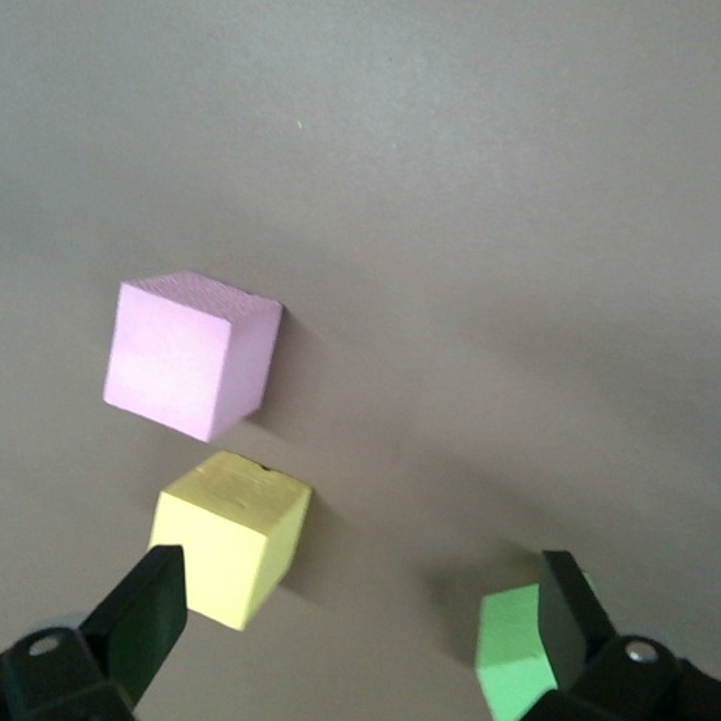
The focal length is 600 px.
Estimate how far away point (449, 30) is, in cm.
28.7
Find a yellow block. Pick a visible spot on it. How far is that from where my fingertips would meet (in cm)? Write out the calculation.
Where the fingertips would meet: pixel (363, 582), depth ≈ 16.4 cm
Yellow block: pixel (230, 535), depth ≈ 29.9 cm
Forward = object depth - fingertip depth = 29.9 - 16.4 = 13.5 cm
Right of the fingertips ≈ -7.5 cm
Down from the fingertips ≈ 2.8 cm
Distance = sqrt(forward^2 + right^2 + down^2) = sqrt(13.5^2 + (-7.5)^2 + 2.8^2) = 15.7 cm
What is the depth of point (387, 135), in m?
0.303
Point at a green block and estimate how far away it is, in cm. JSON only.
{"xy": [508, 673], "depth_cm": 28.2}
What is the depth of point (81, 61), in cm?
32.9
